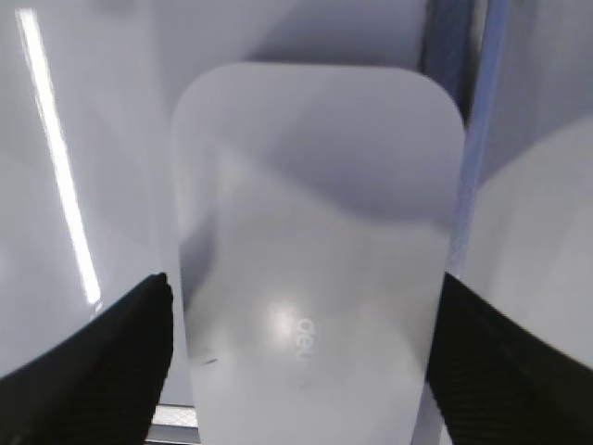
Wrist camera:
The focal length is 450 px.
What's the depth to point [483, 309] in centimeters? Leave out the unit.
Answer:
9.6
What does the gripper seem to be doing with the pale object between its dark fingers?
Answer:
Grasping or holding it
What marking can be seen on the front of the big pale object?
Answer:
It has small, light lettering printed sideways near its lower part.
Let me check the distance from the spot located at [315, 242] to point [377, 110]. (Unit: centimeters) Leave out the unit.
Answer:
3.2
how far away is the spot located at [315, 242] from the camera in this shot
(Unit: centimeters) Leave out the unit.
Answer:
10.3
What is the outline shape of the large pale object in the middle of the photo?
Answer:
A rounded rectangle
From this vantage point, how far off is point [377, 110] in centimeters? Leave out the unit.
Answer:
8.8
